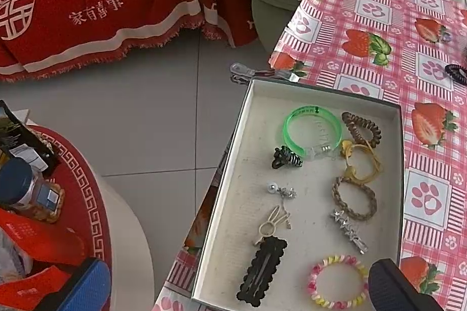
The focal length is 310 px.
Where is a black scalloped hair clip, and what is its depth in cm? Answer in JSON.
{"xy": [255, 284], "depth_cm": 31.7}
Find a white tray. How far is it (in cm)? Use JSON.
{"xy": [244, 202], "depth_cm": 36.4}
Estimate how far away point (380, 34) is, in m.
0.480
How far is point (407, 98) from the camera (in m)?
0.417
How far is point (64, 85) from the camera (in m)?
1.191
